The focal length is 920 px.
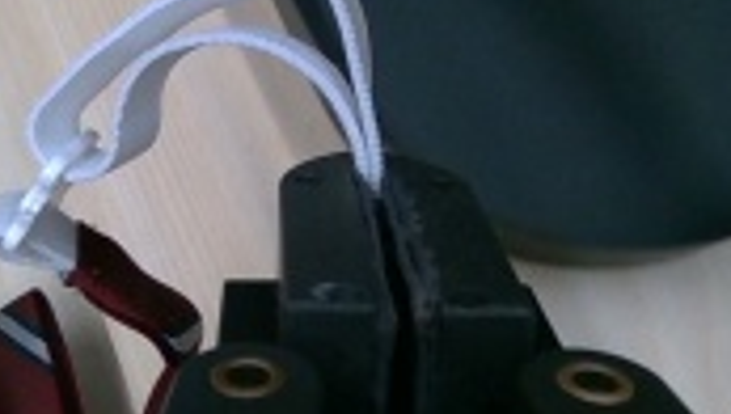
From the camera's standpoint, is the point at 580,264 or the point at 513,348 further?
the point at 580,264

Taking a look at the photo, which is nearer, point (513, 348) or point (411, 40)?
point (513, 348)

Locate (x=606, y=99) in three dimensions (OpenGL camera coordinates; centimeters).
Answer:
(6.2, 2.9, -24.8)

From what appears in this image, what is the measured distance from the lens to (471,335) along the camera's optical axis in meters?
0.075

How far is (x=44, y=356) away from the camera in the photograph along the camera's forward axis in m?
0.214

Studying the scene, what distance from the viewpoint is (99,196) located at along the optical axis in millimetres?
231

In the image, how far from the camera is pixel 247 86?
0.794ft

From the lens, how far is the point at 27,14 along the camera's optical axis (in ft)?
0.790

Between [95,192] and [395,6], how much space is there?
0.094 meters

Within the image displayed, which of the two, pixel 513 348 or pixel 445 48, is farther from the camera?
pixel 445 48

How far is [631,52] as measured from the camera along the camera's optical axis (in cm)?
25.1

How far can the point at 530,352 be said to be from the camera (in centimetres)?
7.6

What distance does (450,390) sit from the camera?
0.076 metres

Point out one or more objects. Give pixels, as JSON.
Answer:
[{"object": "white elastic strap", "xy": [141, 111]}]

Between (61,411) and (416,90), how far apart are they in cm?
12.0

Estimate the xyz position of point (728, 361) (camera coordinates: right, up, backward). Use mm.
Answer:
(88, -38, -238)
